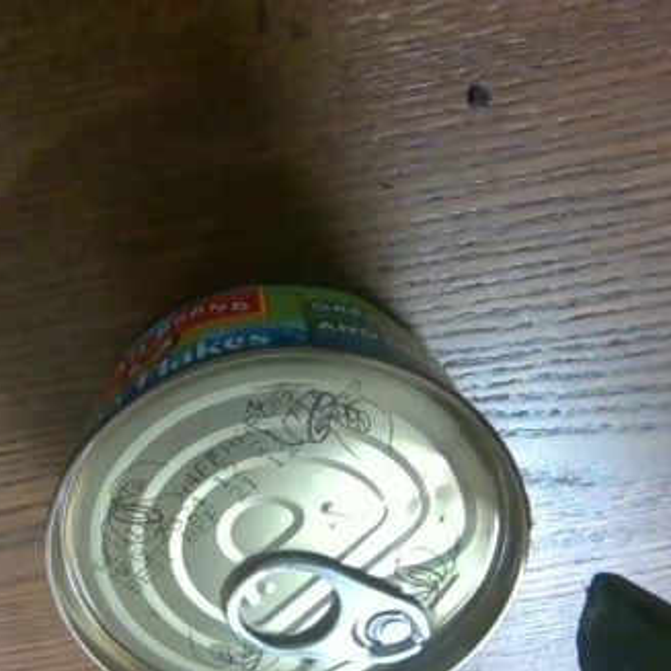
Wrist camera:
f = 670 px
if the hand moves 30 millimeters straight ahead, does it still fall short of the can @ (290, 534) no
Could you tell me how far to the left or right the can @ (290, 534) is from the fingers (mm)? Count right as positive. +8
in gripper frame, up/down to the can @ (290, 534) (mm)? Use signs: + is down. -3
